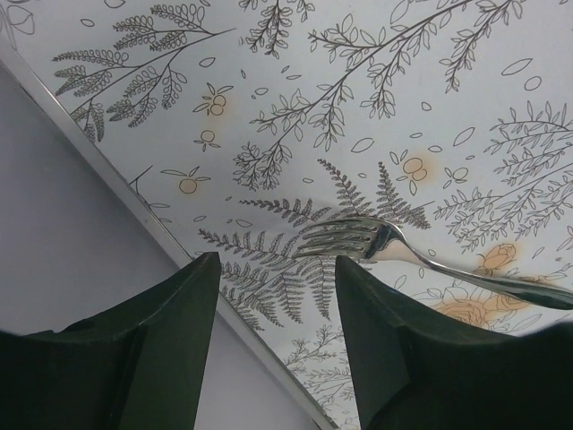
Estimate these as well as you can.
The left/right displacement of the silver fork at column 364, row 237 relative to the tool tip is 46 mm right.
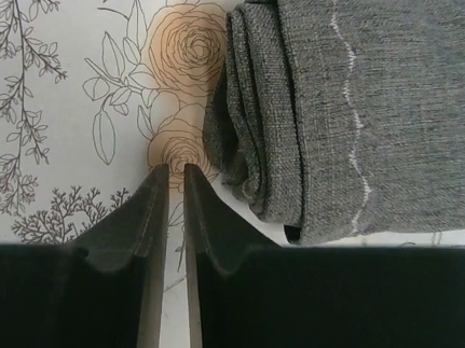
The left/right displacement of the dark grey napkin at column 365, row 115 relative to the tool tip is 62 mm right.
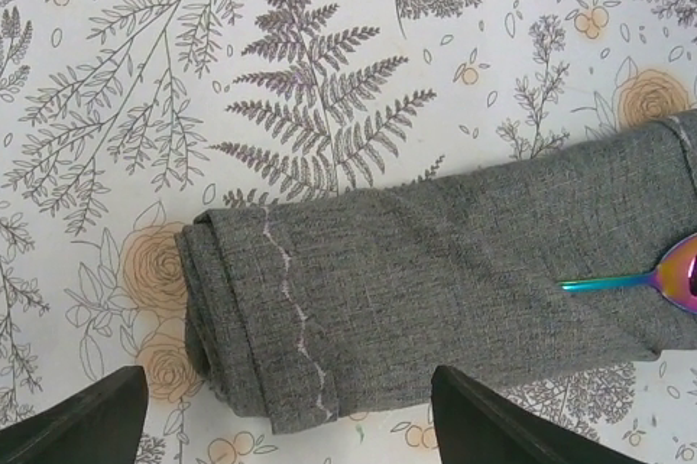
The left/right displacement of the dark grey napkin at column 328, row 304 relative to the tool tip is 15 mm right.
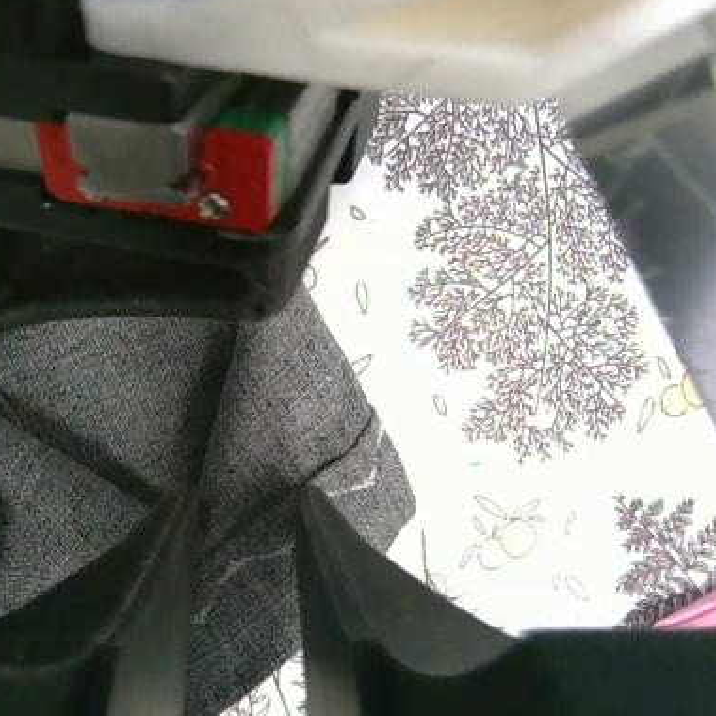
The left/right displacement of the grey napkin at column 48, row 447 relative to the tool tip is 42 mm left.
